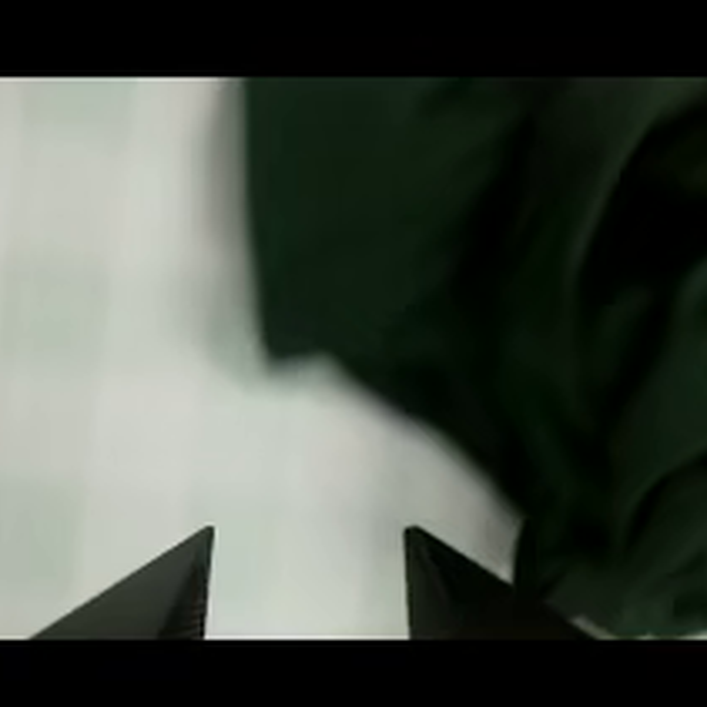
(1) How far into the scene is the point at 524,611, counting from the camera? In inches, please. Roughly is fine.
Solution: approx. 6 inches
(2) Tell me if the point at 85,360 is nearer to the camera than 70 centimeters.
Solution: yes
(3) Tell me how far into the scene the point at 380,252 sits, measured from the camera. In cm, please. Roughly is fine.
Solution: approx. 33 centimeters
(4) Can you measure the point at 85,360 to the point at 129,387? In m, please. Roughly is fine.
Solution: approx. 0.02 meters
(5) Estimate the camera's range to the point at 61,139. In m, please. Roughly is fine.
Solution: approx. 0.30 meters
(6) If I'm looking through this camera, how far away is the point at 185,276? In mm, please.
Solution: approx. 309 millimeters
